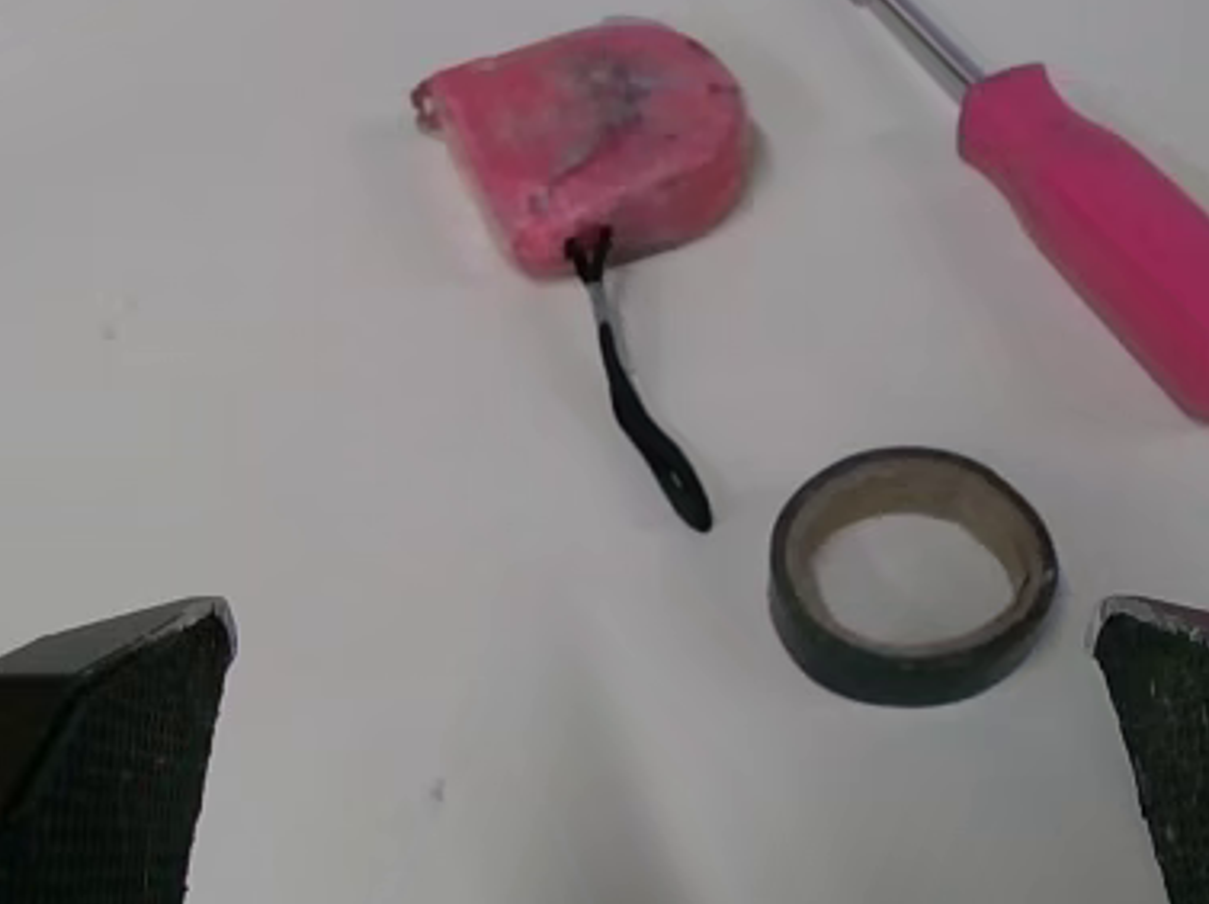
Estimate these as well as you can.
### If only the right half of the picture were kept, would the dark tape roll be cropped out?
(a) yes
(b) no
(b)

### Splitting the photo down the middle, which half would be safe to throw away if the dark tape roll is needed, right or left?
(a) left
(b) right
(a)

